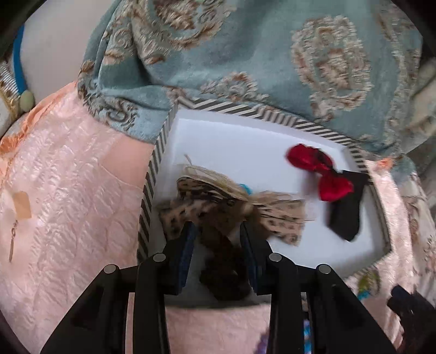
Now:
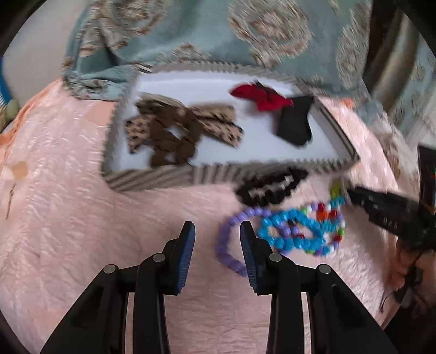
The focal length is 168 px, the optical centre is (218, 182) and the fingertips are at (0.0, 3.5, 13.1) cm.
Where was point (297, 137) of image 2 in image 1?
[348, 233]
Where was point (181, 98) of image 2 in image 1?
[231, 164]
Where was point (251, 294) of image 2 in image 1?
out of view
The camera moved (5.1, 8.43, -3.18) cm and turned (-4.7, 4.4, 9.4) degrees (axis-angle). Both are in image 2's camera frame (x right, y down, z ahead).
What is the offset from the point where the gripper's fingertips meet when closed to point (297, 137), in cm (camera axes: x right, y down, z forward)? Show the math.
Same point in image 1: (348, 233)
Lens distortion: too large to triangulate
Estimated depth ~ 20.3 cm
Right of the camera ~ 10.7 cm
Down from the camera ~ -6.2 cm
From the fingertips = (right, down, depth) - fingertips = (10.7, -6.2, 20.3) - (0.0, 3.5, 13.1) = (10.7, -9.7, 7.2) cm
If I closed now, would that point be between the fingertips? no
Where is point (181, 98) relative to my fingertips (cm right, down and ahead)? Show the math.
Same point in image 1: (231, 164)
Lens distortion: too large to triangulate
Estimated depth ~ 22.8 cm
Right of the camera ~ -5.6 cm
Down from the camera ~ -12.9 cm
From the fingertips = (right, down, depth) - fingertips = (-5.6, -12.9, 22.8) - (0.0, 3.5, 13.1) = (-5.6, -16.4, 9.7) cm
If I closed now, would that point be between the fingertips? no
